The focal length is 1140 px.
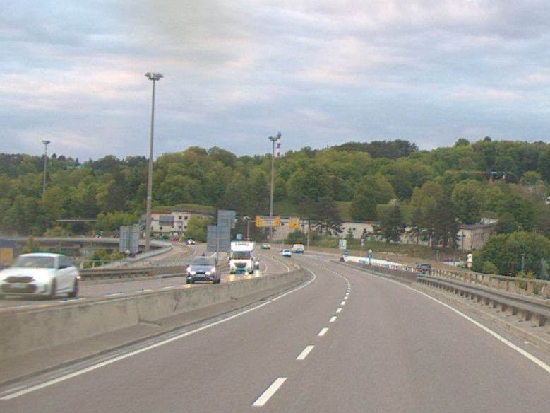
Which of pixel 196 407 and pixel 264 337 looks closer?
pixel 196 407

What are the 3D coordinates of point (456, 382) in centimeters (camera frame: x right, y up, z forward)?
(234, -216, 1453)

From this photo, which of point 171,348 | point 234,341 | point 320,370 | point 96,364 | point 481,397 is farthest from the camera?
point 234,341

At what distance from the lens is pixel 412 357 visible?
60.2 ft

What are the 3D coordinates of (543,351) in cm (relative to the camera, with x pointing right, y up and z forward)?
(466, -240, 1944)

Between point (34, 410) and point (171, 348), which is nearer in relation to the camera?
point (34, 410)

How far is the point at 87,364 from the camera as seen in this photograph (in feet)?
56.8

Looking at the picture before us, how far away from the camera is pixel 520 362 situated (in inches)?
686

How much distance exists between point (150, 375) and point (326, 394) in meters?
3.33

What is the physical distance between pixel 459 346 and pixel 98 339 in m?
6.53

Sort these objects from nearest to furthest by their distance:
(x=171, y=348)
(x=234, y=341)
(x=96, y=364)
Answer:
(x=96, y=364), (x=171, y=348), (x=234, y=341)

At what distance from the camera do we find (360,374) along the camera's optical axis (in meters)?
15.6

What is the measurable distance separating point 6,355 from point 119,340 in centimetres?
481

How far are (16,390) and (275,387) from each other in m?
3.05

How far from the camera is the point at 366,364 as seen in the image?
56.3 feet

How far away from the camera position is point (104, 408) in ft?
39.6

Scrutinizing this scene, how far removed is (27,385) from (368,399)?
176 inches

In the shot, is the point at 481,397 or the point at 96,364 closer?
the point at 481,397

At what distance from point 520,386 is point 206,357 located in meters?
6.14

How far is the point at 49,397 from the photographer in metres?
13.1

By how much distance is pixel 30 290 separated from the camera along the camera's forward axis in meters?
38.2

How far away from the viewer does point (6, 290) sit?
38274 mm

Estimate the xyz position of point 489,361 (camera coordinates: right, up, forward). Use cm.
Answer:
(334, -231, 1749)
